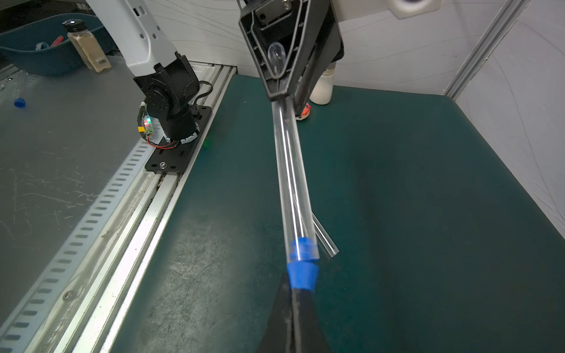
Prompt: Which one is closer to the lens, the point at (291, 204) or the point at (440, 252), in this image?
Response: Looks like the point at (291, 204).

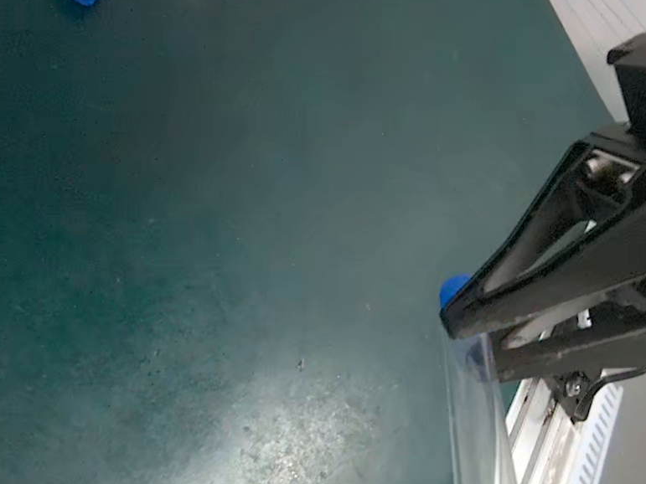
Prompt: Which one is closer to the lens, the point at (147, 458) or the point at (462, 152), in this image?
Response: Looks like the point at (147, 458).

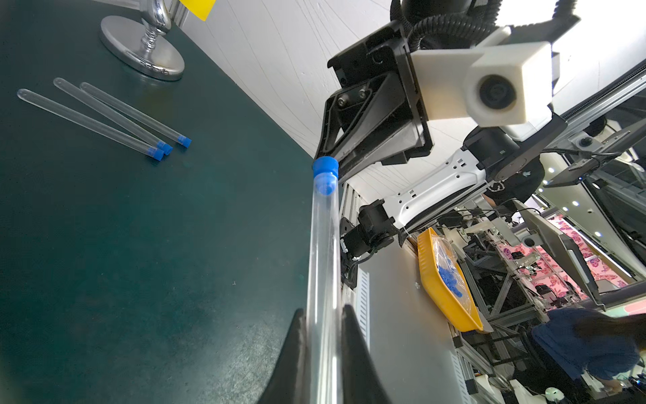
Prompt: Which one is closer to the lens, the point at (185, 125) or the point at (98, 324), in this image?
Response: Looks like the point at (98, 324).

